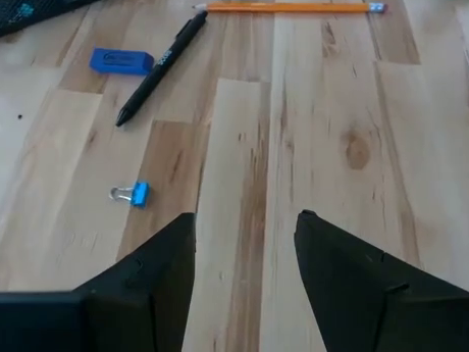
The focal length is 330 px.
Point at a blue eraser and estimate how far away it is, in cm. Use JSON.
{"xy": [119, 61], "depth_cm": 26.3}
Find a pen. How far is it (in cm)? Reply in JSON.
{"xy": [194, 24], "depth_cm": 28.9}
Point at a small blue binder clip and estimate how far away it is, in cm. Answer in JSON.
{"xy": [135, 195], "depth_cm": 21.1}
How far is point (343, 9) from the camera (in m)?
0.31
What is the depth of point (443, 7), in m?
0.33
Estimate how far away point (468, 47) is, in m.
0.30
